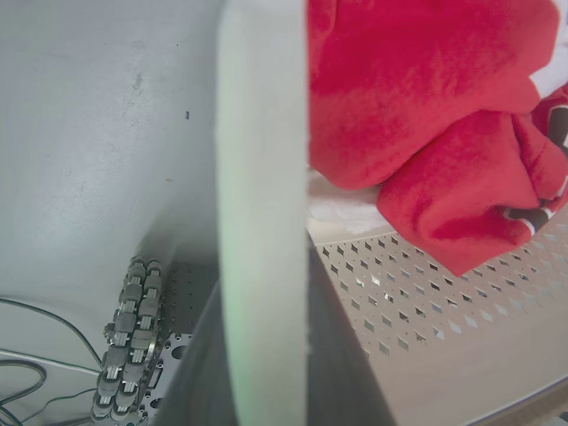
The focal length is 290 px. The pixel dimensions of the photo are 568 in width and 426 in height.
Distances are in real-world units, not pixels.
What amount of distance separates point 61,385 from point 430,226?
640mm

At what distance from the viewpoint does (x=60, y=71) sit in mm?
297

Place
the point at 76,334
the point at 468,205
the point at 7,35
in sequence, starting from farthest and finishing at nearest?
1. the point at 76,334
2. the point at 7,35
3. the point at 468,205

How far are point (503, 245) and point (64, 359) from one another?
61.8 centimetres

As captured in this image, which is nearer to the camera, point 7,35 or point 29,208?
point 7,35

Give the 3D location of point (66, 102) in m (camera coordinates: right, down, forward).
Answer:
(-0.244, -0.124, 0.312)

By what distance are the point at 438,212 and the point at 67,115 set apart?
385 mm

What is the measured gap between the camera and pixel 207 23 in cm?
30.7

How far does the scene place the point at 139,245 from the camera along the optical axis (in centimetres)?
41.7

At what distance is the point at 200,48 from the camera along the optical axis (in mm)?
318

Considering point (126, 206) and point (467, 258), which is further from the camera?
point (126, 206)

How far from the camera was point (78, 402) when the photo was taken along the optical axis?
1.703 ft

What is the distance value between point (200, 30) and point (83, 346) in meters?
0.505

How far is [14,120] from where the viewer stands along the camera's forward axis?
30.5 centimetres

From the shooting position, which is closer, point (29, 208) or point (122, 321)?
point (122, 321)

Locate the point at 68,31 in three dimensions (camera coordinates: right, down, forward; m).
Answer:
(-0.224, -0.188, 0.283)

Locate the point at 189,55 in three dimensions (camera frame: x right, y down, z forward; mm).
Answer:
(-107, -179, 319)

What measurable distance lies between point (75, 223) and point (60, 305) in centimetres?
14.4

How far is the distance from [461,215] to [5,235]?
0.501m

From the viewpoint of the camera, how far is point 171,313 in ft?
1.235

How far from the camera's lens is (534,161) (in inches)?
6.84

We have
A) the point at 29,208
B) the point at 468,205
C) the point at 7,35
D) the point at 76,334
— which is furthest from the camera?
the point at 76,334

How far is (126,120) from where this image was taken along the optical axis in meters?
0.337
